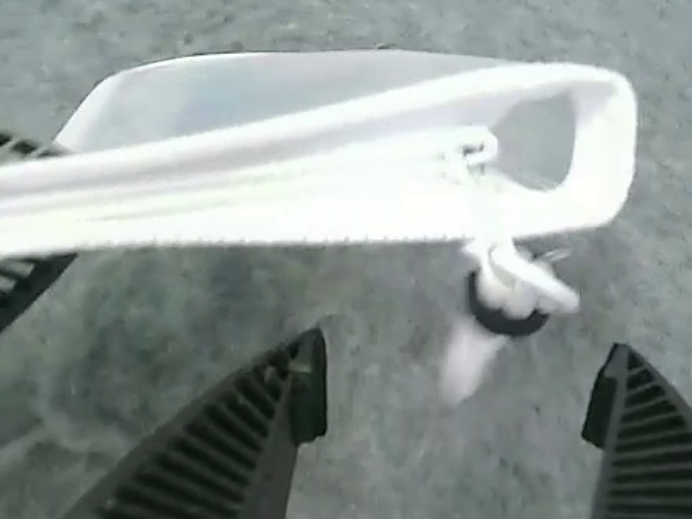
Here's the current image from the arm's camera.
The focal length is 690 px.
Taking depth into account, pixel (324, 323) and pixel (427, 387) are two inches apart.
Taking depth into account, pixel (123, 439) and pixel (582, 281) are eight inches apart.
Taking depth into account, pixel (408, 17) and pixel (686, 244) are seven inches apart.
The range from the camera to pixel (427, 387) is eleven inches.
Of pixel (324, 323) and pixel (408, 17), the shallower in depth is pixel (324, 323).
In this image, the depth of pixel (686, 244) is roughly twelve inches.
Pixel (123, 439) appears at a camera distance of ten inches.
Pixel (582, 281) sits twelve inches from the camera.
